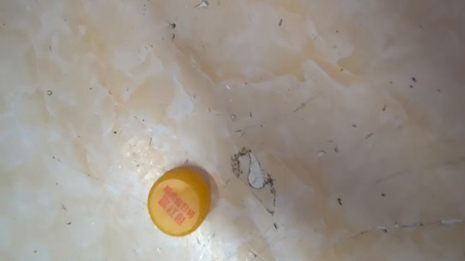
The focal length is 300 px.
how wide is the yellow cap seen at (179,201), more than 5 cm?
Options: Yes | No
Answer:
No
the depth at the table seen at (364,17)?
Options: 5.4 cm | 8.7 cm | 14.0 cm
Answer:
14.0 cm
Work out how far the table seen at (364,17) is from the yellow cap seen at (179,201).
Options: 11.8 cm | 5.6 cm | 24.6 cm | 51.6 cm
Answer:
11.8 cm
